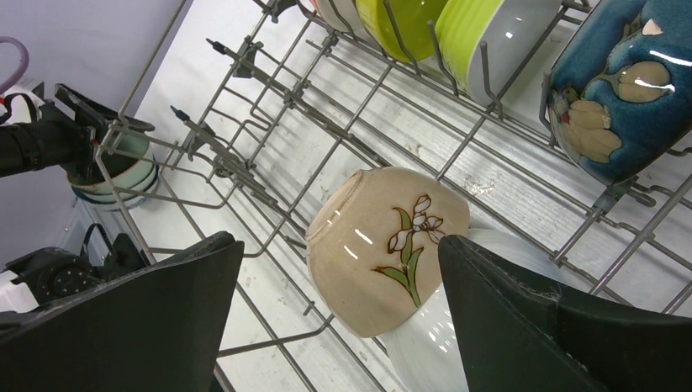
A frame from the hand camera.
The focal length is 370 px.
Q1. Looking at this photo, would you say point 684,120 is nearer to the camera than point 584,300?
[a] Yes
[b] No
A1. b

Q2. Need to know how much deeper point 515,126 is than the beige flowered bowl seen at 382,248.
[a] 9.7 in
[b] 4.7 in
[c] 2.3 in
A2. b

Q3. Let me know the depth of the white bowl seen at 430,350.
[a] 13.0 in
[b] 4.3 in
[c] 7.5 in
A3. c

